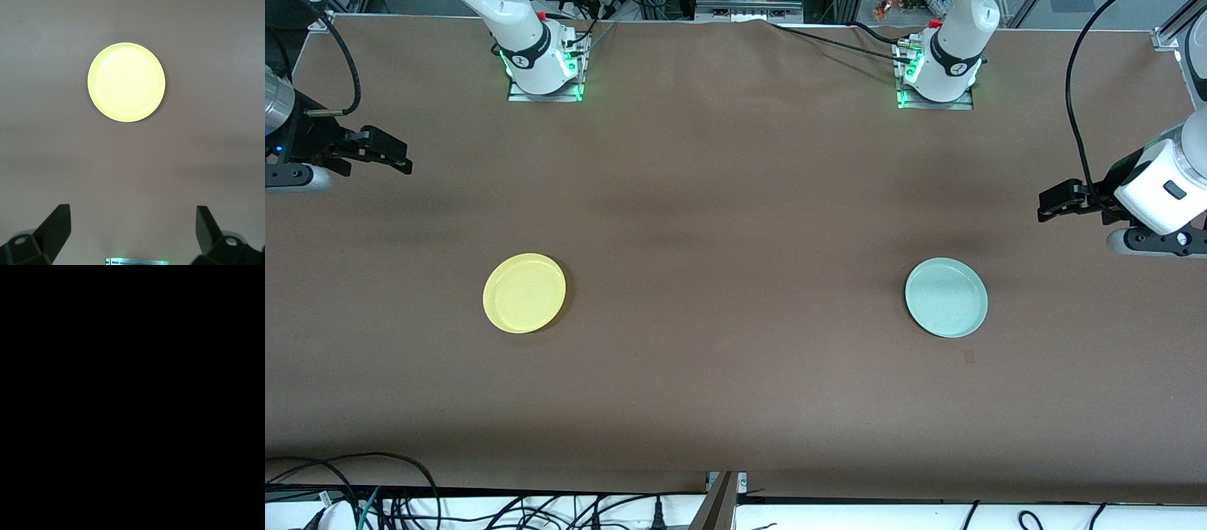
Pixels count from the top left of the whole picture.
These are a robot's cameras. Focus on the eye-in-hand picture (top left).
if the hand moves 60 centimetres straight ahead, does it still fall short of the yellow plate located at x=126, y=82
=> No
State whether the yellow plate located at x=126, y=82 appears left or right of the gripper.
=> That's left.
